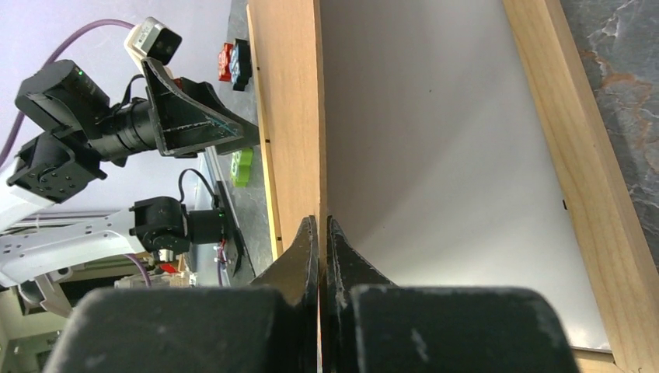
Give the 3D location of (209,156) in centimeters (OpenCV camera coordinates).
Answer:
(-26.8, -7.1, 76.0)

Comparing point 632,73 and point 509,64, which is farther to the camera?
point 509,64

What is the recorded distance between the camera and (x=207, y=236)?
23.48 inches

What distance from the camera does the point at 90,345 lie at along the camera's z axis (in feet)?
0.099

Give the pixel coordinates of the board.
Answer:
[291,93]

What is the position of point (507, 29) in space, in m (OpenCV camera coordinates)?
(0.087, -0.077, 0.162)

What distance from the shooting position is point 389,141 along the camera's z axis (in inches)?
9.45

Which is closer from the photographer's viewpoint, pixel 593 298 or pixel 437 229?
pixel 593 298

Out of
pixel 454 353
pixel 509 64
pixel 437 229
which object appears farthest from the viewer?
pixel 437 229

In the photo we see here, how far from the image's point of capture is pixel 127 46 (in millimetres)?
373

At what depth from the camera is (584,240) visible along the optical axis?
0.438 ft

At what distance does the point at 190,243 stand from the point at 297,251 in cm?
52.3

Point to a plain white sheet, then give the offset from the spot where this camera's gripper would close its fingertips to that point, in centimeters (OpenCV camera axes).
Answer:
(435, 155), offset (6.7, -3.6, 5.4)

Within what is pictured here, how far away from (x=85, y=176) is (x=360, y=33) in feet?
1.180

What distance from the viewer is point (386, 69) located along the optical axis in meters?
0.241

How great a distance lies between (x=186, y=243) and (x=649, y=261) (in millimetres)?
574

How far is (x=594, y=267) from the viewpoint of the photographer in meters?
0.131

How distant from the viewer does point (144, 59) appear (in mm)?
334

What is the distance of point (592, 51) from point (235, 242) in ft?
1.692
